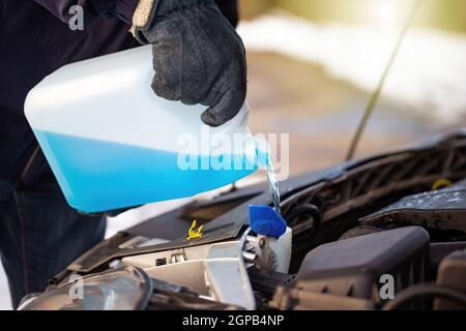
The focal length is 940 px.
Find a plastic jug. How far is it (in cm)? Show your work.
Pixel: (133, 137)
Edges: (25, 108), (257, 168)
Apparent size = √((257 − 25)² + (168 − 108)²) = 240 px
Physical size ≈ 31.3 cm
Depth = focal length × physical size ÷ apparent size = 940 × 31.3 ÷ 240 = 122.6 cm
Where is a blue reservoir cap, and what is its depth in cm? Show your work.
Pixel: (266, 221)
Edges: (250, 210), (284, 232)
Apparent size = √((284 − 250)² + (232 − 210)²) = 40 px
Physical size ≈ 5.0 cm
Depth = focal length × physical size ÷ apparent size = 940 × 5.0 ÷ 40 = 117.5 cm
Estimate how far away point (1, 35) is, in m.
1.34
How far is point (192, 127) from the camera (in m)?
1.21
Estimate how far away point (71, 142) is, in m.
1.24
